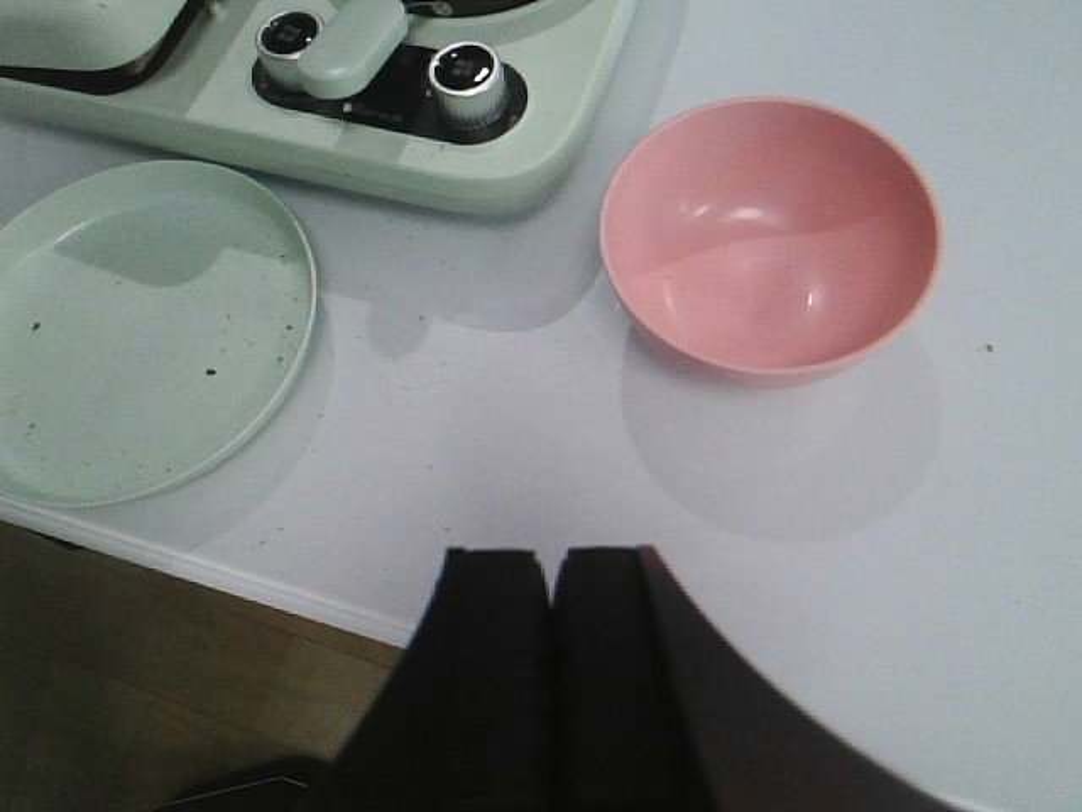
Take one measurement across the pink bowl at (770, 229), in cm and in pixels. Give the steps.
Physical size ≈ 13.3 cm
Opposite edges: (601, 239), (940, 239)
Size in the image = 940 - 601 = 339 px
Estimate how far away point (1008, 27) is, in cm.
45.0
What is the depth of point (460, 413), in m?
0.379
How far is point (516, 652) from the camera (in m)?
0.088
